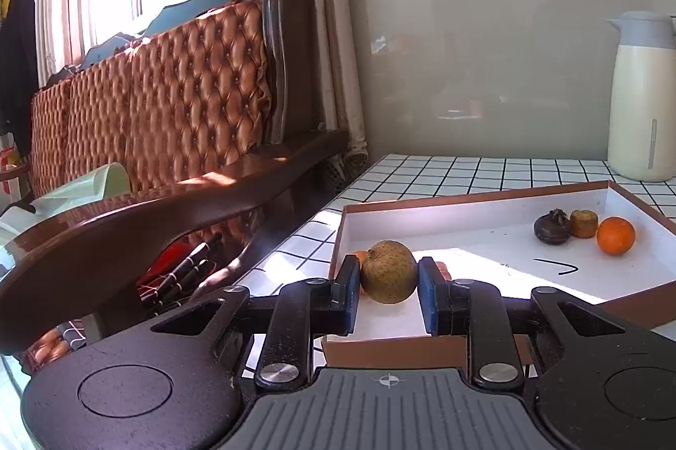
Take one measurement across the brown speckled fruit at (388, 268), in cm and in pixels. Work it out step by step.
Real size: about 2.5 cm
Edges: (388, 240), (388, 303)
Size in the image = 303 - 240 = 63 px
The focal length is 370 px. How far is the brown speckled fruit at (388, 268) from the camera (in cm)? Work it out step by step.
Distance from the camera = focal length * real size / size in the image = 370 * 2.5 / 63 = 14.7 cm
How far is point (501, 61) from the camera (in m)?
0.667
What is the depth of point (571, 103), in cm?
64.3
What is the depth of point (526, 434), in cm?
4.4
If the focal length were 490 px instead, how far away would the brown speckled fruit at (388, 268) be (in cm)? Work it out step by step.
Distance from the camera = focal length * real size / size in the image = 490 * 2.5 / 63 = 19.4 cm
